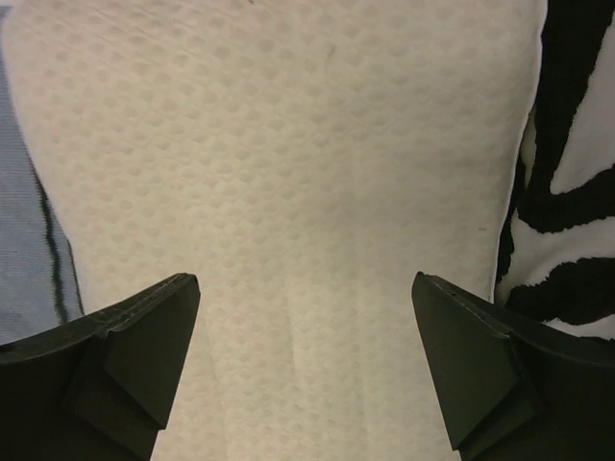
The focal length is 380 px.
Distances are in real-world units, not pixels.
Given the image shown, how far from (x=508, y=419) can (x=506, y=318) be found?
0.024 metres

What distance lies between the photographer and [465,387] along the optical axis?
103mm

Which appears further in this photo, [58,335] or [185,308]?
[185,308]

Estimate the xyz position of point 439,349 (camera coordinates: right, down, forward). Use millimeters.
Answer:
(44, 39, 123)

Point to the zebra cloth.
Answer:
(567, 192)

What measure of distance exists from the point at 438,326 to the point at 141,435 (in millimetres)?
94

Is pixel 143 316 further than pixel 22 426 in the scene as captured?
Yes

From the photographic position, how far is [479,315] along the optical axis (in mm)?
97

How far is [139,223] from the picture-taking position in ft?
0.912

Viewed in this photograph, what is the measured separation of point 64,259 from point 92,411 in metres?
0.321

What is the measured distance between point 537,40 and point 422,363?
238 mm

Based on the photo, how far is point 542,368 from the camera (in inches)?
2.76

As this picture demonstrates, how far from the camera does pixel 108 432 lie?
0.277 ft

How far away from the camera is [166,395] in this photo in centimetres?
11.9

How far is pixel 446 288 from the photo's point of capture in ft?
0.397

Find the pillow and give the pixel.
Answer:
[307, 144]

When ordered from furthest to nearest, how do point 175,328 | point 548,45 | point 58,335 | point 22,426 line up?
1. point 548,45
2. point 175,328
3. point 58,335
4. point 22,426

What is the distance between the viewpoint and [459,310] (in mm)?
106

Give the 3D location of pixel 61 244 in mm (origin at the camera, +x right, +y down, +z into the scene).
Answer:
(-223, 14, 342)
